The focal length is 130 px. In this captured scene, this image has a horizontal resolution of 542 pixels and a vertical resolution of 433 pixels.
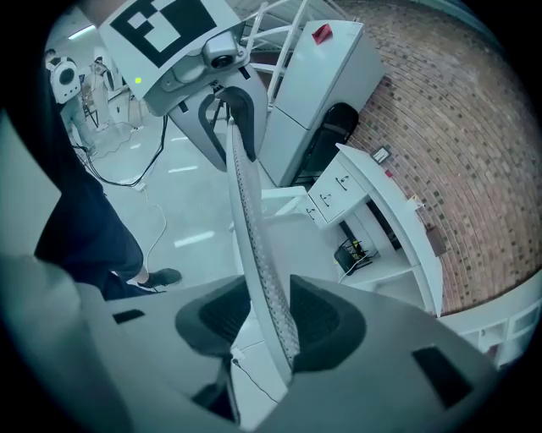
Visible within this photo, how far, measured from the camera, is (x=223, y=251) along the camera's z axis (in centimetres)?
84.5

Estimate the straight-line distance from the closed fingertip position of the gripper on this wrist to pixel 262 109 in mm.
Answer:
173

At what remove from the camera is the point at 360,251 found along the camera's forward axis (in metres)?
1.155

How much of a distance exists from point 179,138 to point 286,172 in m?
1.470

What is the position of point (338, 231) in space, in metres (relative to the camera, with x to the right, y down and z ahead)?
(0.747, 0.183, 1.302)

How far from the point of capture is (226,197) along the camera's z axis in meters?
1.079

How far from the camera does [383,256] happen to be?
35.45 inches

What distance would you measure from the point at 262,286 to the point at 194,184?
1212 millimetres

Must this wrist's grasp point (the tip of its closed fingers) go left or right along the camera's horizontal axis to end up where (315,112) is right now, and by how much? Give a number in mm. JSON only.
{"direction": "right", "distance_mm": 309}

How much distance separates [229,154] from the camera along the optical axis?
0.124 meters

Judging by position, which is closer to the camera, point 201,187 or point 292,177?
point 201,187

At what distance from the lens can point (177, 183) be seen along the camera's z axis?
990 mm

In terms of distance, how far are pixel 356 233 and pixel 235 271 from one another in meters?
1.205

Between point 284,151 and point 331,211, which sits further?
point 284,151

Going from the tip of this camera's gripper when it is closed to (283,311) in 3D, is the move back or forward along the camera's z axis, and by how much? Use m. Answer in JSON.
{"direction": "back", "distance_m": 0.027}

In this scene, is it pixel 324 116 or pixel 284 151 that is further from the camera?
pixel 284 151

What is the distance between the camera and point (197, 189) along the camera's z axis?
102.6cm

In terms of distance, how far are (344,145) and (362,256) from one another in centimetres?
108.3

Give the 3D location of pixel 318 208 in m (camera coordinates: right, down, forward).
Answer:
(0.387, -0.049, 0.980)

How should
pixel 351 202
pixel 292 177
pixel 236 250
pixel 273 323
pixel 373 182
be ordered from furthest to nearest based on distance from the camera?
pixel 292 177 → pixel 236 250 → pixel 351 202 → pixel 373 182 → pixel 273 323

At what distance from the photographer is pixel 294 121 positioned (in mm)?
855

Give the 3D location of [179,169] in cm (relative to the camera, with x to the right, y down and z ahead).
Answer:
(-89.0, -44.6, 107.0)

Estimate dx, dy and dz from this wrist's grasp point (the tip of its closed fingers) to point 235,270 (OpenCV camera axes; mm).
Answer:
(-230, 321, 697)

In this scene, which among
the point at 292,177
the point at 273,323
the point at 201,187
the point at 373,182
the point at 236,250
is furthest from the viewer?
the point at 292,177

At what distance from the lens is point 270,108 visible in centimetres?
105.6

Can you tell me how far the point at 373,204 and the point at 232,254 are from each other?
4.108ft

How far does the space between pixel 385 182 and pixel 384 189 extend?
0.528 ft
